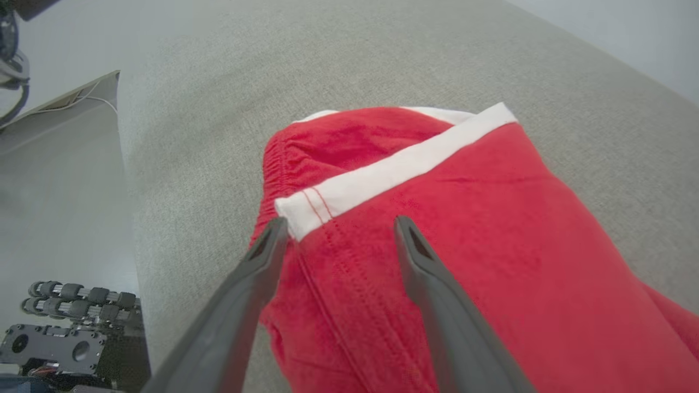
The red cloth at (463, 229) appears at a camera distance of 4.9 in.
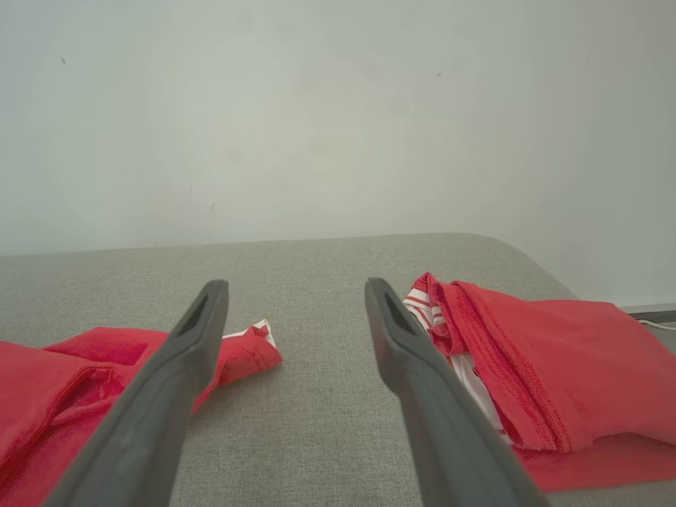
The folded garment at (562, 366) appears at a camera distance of 9.3 in.
